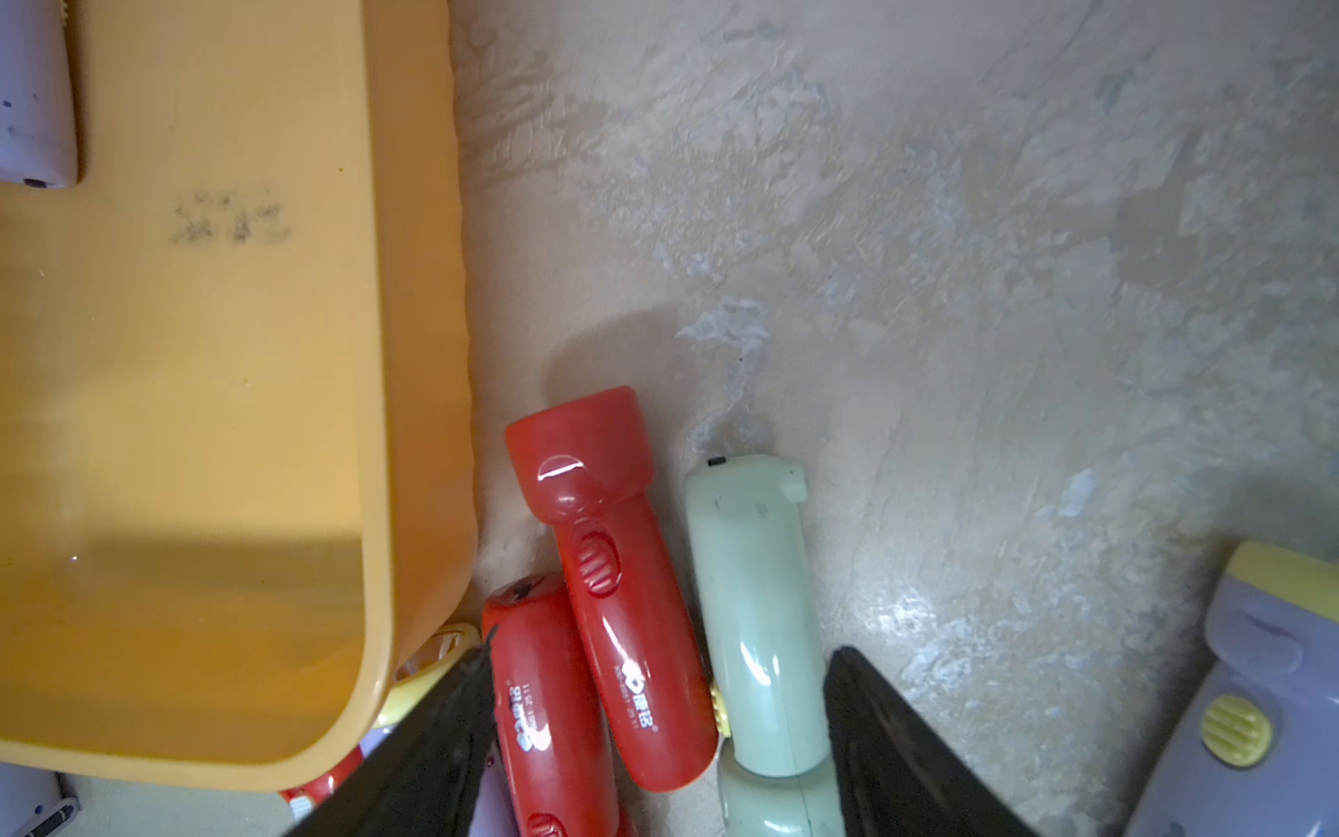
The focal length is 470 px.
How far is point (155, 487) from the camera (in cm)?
22.4
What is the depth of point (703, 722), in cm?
15.3
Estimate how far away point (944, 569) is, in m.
0.163
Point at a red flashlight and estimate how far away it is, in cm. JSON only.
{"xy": [579, 448], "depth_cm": 14.2}
